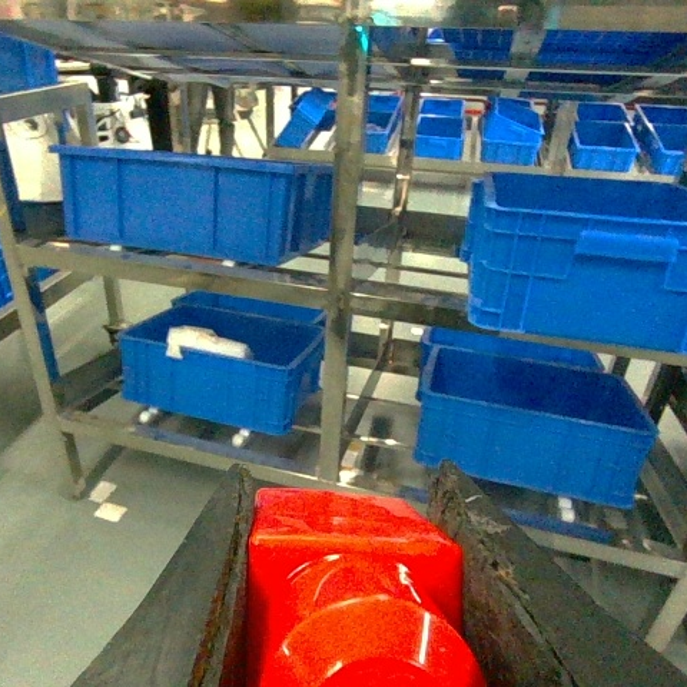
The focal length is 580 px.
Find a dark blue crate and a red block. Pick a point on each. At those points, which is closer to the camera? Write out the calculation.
Dark blue crate: pixel (547, 428), depth ≈ 106.7 cm
Red block: pixel (357, 580), depth ≈ 7.3 cm
Comparison: 7.3 < 106.7
Closer: red block
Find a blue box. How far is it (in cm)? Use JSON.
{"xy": [630, 264], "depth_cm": 68.4}
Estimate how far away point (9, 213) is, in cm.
107.7
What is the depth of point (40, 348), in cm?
122.1
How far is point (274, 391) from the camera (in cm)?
121.1
